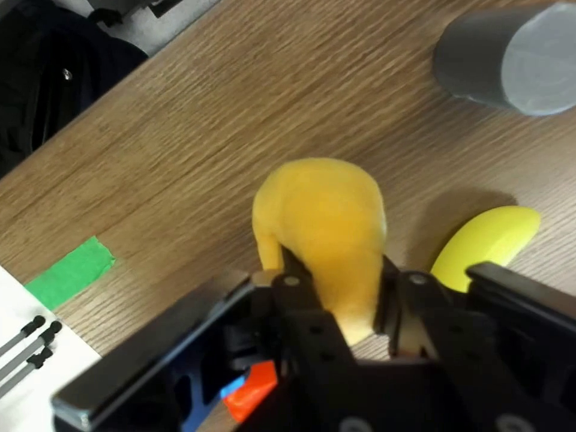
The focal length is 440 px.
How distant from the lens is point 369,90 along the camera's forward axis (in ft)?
0.800

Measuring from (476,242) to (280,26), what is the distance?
0.167 m

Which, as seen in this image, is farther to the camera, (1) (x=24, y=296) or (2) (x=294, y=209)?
(1) (x=24, y=296)

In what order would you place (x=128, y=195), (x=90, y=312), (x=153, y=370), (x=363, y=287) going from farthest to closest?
1. (x=90, y=312)
2. (x=128, y=195)
3. (x=363, y=287)
4. (x=153, y=370)

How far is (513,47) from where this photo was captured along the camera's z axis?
0.574ft

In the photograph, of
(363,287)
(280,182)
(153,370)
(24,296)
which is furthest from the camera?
(24,296)

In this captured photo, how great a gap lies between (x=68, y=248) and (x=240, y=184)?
114 millimetres

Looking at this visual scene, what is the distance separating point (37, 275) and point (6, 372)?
2.847ft

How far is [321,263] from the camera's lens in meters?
0.143

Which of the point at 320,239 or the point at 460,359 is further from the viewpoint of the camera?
the point at 320,239

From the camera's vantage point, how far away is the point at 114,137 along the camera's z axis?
0.781 feet

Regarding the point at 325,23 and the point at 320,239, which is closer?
the point at 320,239

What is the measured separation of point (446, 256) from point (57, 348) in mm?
1134

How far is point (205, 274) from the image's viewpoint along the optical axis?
0.279 meters

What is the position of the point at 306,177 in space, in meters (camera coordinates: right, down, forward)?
(0.007, -0.014, 0.160)

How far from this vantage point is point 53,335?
41.55 inches

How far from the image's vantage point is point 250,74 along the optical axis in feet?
0.765

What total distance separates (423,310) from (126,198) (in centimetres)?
19.5

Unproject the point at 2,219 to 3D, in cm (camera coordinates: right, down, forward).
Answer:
(-17.0, 0.2, 25.0)

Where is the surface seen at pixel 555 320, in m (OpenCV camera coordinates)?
(0.063, 0.025, 0.110)

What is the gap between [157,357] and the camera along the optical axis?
92mm

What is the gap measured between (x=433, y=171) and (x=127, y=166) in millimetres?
178

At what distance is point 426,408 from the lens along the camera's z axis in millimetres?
83
